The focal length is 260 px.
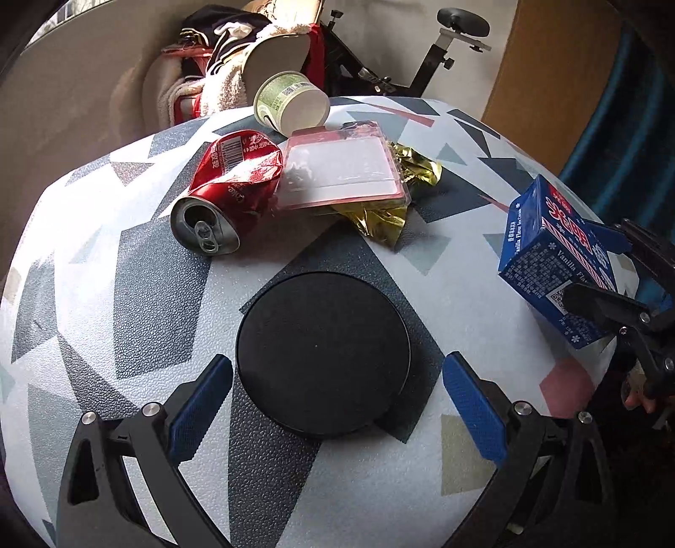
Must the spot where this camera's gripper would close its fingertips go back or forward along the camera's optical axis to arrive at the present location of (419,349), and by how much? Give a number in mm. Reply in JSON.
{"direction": "forward", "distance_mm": 20}

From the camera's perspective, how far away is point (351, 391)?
4.56 inches

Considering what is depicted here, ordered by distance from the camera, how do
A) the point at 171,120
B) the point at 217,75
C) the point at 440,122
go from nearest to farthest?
the point at 440,122, the point at 217,75, the point at 171,120

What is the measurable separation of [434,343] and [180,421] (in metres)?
0.143

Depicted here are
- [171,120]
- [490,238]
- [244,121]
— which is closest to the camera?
[490,238]

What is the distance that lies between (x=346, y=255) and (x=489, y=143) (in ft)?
1.272

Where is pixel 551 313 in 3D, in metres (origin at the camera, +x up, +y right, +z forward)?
(-0.019, 0.122, 0.109)

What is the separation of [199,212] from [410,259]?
15.2 cm

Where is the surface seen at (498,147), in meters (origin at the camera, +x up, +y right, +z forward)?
(0.240, 0.295, 0.357)

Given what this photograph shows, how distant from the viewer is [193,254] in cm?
17.6

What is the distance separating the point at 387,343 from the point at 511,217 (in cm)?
11.3

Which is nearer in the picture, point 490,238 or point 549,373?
point 549,373

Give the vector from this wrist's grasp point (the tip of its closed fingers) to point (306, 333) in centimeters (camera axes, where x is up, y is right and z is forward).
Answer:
(0.7, -1.5, 0.0)

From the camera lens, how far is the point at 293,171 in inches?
8.14

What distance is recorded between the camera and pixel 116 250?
0.172 meters

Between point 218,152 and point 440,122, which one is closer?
point 218,152

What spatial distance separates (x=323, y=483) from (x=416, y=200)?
0.775 ft

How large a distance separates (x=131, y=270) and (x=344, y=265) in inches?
6.81

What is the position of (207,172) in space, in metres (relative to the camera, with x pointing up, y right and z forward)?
(0.091, -0.107, 0.186)

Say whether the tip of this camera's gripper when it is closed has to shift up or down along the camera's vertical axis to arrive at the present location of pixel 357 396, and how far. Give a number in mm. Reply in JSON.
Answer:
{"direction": "down", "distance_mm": 20}

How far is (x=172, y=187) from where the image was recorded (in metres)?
0.223

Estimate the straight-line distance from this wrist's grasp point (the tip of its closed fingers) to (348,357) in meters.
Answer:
0.009

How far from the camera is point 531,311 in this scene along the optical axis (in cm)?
17.1

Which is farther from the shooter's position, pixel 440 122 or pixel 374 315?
pixel 440 122

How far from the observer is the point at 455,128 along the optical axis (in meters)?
0.369

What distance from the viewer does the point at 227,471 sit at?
101 millimetres

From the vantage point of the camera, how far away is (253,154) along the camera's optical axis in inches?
7.08
